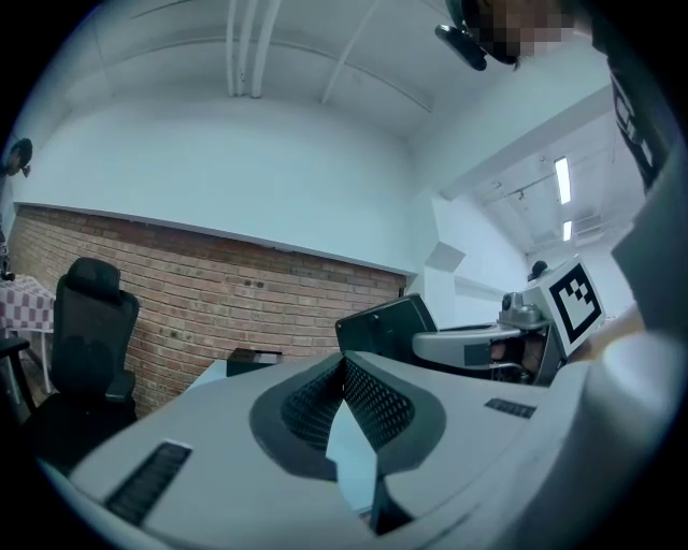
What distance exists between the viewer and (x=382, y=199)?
1153 mm

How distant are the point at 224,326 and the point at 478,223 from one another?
3.193 m

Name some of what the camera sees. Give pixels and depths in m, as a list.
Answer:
- calculator [386, 321]: 0.178 m

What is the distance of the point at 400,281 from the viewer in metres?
1.228

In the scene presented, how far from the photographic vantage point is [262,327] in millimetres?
786

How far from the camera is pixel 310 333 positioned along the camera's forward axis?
0.880m

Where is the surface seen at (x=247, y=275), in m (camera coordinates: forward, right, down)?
(0.806, -0.522, 0.021)

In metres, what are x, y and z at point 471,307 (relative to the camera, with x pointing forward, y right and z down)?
(1.650, 1.558, 0.442)

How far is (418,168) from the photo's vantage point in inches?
55.05

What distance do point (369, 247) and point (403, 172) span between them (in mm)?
989

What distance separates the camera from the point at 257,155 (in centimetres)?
81.2

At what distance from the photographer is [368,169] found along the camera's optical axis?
3.841 ft

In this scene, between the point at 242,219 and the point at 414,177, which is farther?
the point at 414,177

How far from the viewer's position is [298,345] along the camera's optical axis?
84.0 centimetres

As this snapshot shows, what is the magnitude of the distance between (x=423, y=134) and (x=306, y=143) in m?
1.313

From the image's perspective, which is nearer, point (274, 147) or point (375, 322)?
point (375, 322)

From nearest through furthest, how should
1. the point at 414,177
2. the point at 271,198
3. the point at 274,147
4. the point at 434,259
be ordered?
the point at 271,198 → the point at 274,147 → the point at 434,259 → the point at 414,177

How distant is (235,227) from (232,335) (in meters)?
0.557
